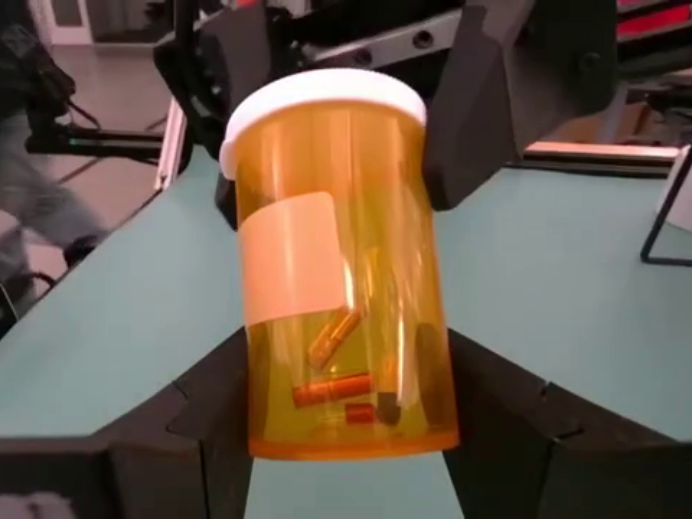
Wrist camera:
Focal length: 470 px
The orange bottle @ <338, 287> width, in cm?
3.6 centimetres
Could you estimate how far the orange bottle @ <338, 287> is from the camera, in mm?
79 millimetres
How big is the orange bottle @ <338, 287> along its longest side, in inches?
2.6 inches
